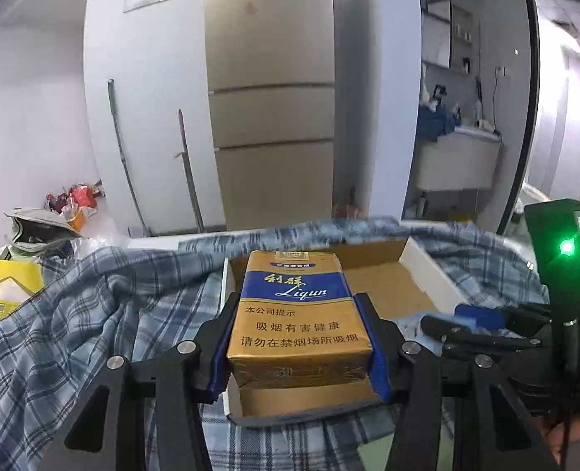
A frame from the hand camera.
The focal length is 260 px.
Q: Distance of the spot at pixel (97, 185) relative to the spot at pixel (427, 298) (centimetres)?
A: My estimate is 329.4 centimetres.
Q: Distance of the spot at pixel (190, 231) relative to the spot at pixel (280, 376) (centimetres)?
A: My estimate is 179.0 centimetres.
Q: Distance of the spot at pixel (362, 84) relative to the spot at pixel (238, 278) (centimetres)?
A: My estimate is 131.4 centimetres.
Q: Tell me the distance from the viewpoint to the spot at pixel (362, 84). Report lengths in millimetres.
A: 1169 millimetres.
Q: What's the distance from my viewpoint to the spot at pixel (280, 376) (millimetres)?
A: It's about 80 millimetres away.
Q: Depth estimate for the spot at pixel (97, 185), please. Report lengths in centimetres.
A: The camera is 235.5 centimetres from the spot at pixel (97, 185).
